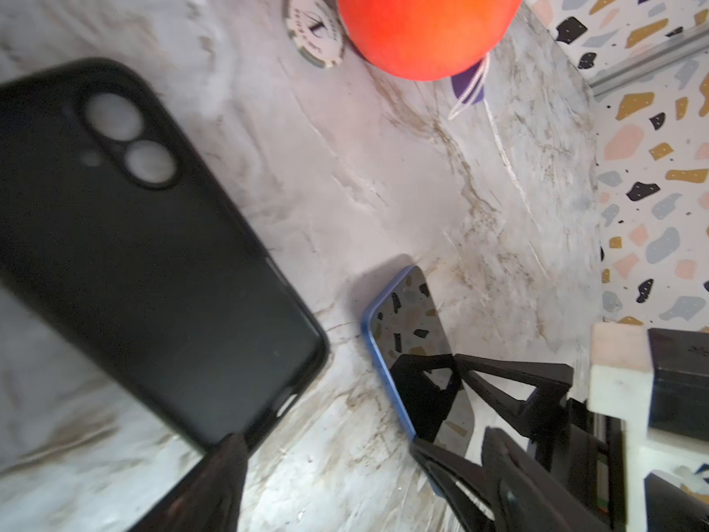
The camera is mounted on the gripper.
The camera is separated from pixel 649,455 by 0.118m.
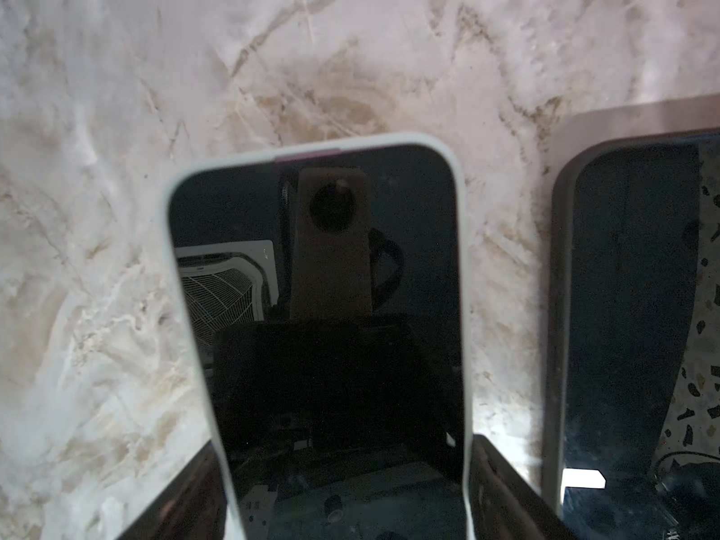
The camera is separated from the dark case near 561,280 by 0.098m.
